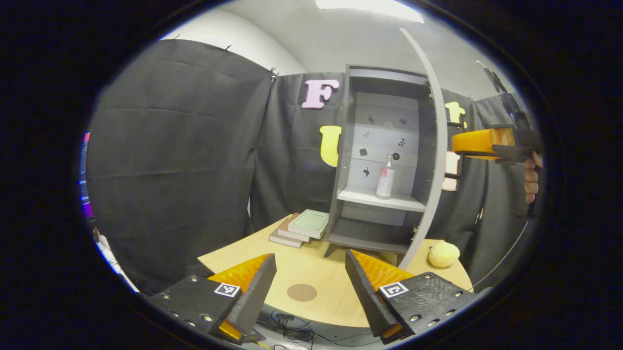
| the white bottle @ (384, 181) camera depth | 59.1 centimetres |
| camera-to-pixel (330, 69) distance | 236.1 centimetres |
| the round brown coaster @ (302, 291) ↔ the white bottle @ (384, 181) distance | 58.7 centimetres |
